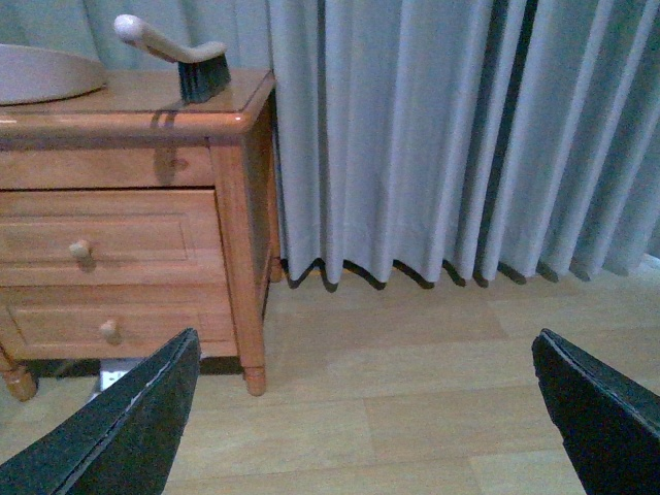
Any idea how far the surface at (240, 161) is from the surface at (56, 103)?
(1) 17.3 cm (2) 11.7 cm (3) 25.5 cm (4) 37.6 cm
Answer: (3)
Please give distance of the surface at (626, 150) from the surface at (626, 85).
(1) 14.3 cm (2) 30.5 cm
Answer: (1)
Say how far the surface at (411, 371) is from the surface at (493, 92).
(1) 37.0 cm (2) 57.0 cm (3) 24.1 cm (4) 15.6 cm
Answer: (2)
Nearer to camera: the surface at (411, 371), or the surface at (240, 161)?
(1) the surface at (411, 371) (2) the surface at (240, 161)
Answer: (2)
From the camera's point of view, is the surface at (493, 92) more than 50 cm away?
(1) Yes (2) No
Answer: (1)
Depth reading at the surface at (485, 162)?
(1) 54.3 cm (2) 84.0 cm
Answer: (2)
